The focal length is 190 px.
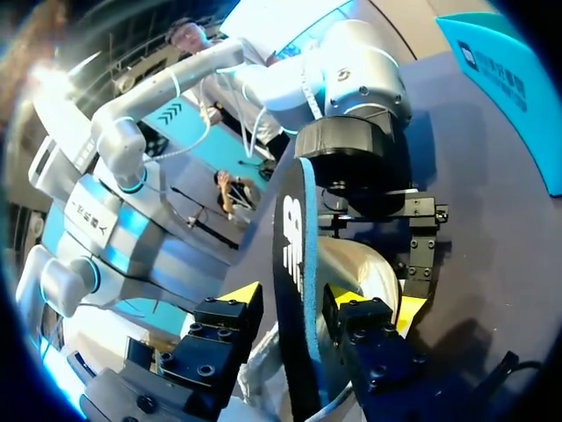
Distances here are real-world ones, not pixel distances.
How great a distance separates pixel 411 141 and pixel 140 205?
0.77 m

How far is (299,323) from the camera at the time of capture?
3.21 inches

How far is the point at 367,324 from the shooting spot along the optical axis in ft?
0.23

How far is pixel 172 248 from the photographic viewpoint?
617 millimetres

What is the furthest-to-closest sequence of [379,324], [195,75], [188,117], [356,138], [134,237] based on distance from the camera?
[188,117] > [134,237] > [195,75] > [356,138] > [379,324]

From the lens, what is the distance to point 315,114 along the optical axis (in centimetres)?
20.6

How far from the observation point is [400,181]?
0.12 meters

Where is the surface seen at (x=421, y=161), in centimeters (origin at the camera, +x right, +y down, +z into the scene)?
(18.0, -7.7, 20.6)

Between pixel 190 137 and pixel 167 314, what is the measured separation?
2.25 meters

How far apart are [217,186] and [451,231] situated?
94.50 inches

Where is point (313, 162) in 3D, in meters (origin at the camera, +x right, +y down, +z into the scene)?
(0.012, -0.032, 0.106)

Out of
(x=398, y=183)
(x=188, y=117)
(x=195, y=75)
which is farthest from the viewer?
(x=188, y=117)

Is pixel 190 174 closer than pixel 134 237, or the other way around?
pixel 134 237

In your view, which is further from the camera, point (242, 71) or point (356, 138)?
point (242, 71)

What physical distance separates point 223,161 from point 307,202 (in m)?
2.54

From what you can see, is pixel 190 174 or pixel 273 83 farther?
pixel 190 174

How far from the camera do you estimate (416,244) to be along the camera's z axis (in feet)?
0.37

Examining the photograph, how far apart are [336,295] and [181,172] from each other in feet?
7.82

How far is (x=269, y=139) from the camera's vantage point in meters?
0.96

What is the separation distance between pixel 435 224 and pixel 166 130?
268.3cm

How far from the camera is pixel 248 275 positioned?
383 millimetres

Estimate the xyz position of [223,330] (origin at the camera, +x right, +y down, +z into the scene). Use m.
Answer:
(-0.030, 0.050, 0.065)

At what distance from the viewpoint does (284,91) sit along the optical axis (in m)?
0.20
